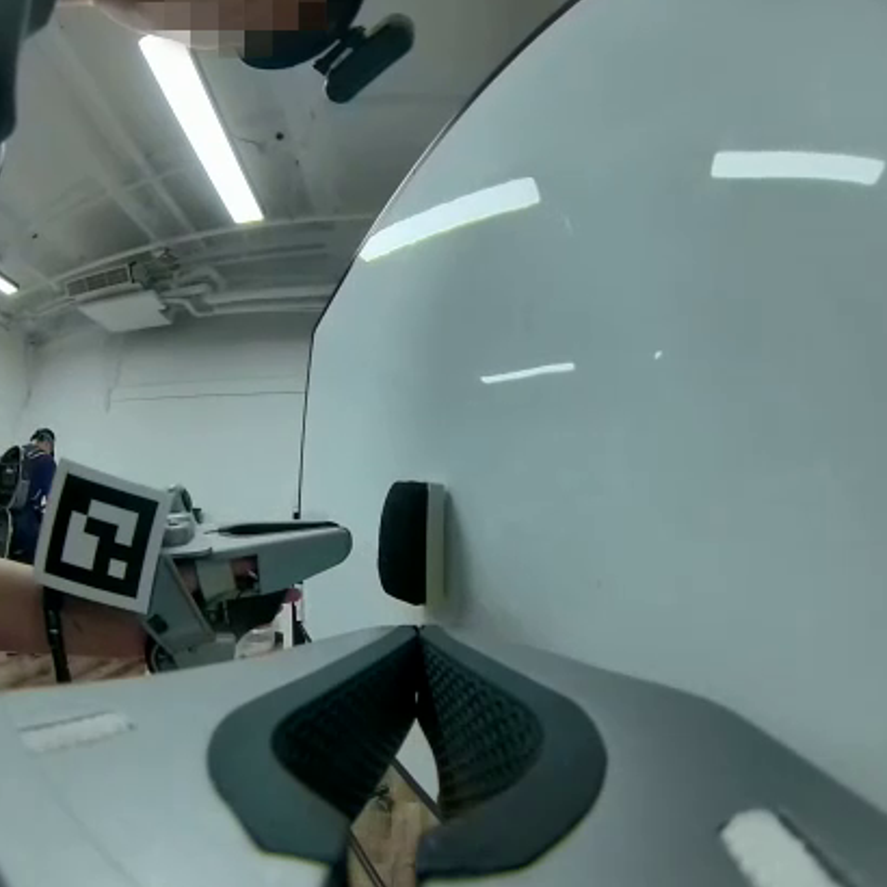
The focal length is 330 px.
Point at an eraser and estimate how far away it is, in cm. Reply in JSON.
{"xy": [412, 544], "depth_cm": 28.2}
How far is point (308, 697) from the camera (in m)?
0.064
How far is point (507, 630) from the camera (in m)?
0.217
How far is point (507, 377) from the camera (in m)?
0.240
